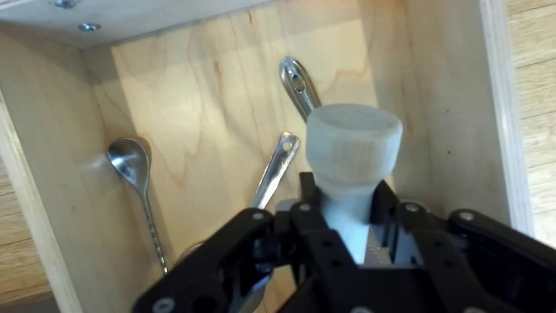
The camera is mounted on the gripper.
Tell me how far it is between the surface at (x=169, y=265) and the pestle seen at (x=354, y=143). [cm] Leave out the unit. 21.5
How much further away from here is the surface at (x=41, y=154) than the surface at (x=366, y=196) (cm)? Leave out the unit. 4.0
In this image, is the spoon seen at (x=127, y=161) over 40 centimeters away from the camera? No
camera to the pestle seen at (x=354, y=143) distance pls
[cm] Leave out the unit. 12.8
